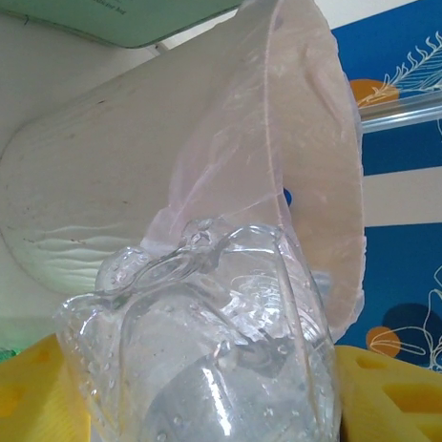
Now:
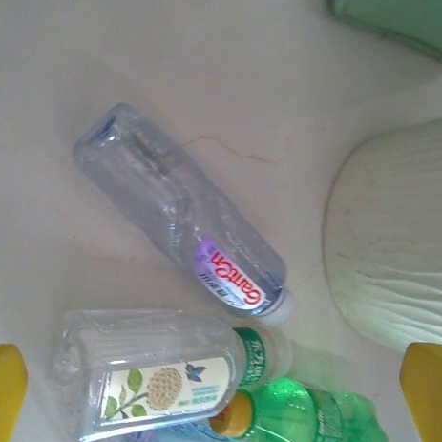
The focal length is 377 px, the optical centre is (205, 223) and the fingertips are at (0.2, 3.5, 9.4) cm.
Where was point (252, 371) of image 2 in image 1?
out of view
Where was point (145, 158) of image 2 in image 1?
out of view
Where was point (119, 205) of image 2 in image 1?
out of view
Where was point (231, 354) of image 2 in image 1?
out of view
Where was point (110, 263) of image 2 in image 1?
out of view
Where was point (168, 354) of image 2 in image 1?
out of view
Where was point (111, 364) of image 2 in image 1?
out of view
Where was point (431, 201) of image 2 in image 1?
[51, 169]
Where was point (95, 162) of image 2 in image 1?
out of view
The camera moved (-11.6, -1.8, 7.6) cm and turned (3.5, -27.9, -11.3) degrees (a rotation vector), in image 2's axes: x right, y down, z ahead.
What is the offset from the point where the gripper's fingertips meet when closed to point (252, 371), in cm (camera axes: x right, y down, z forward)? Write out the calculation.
Match in image 1: out of view, so can't triangulate
Depth by eye ≈ 25.3 cm
Right of the camera = (x - centre x) · depth / focal length = (252 - 205) · 25.3 / 377 = 3.2 cm
Down from the camera = (y - centre y) · depth / focal length = (371 - 223) · 25.3 / 377 = 9.9 cm
From the fingertips = (right, down, depth) - fingertips = (3.2, 9.9, 25.3) - (0.2, 3.5, 9.4) = (3.0, 6.4, 15.9) cm
Would the fingertips close on that exact spot? no
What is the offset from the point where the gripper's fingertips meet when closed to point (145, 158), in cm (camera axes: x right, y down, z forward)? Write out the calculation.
Match in image 1: out of view, so can't triangulate
Depth by eye ≈ 21.8 cm
Right of the camera = (x - centre x) · depth / focal length = (145 - 205) · 21.8 / 377 = -3.5 cm
Down from the camera = (y - centre y) · depth / focal length = (158 - 223) · 21.8 / 377 = -3.8 cm
From the fingertips = (right, down, depth) - fingertips = (-3.5, -3.8, 21.8) - (0.2, 3.5, 9.4) = (-3.7, -7.3, 12.4) cm
Would the fingertips close on that exact spot? no
